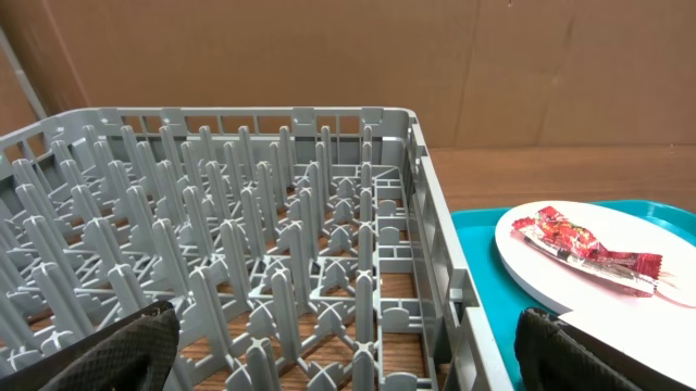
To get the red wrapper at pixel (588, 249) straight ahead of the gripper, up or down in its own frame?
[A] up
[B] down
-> B
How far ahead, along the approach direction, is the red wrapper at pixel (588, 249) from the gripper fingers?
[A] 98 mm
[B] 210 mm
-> B
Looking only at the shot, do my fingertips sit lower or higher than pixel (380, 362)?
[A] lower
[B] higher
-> B
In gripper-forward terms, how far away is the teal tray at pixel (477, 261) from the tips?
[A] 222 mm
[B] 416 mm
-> A
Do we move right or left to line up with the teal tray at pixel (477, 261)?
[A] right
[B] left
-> A
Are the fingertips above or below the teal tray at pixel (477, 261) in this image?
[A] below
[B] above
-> A
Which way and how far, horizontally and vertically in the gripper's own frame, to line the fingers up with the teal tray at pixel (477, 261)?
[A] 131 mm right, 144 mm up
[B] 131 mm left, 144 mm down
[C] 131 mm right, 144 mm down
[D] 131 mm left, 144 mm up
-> C
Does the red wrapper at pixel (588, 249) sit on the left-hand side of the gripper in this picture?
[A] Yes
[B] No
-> B
